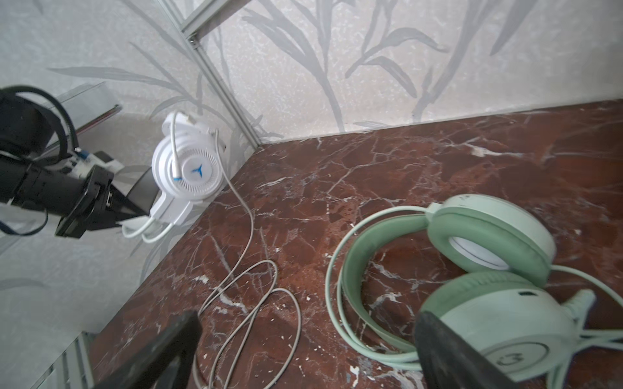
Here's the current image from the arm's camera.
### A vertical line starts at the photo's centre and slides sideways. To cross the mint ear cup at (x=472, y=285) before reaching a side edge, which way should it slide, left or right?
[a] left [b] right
b

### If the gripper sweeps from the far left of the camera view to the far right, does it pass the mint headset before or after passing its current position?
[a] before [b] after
b

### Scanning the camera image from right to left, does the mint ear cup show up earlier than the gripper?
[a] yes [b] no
a

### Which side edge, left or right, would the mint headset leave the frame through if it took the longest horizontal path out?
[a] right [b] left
b

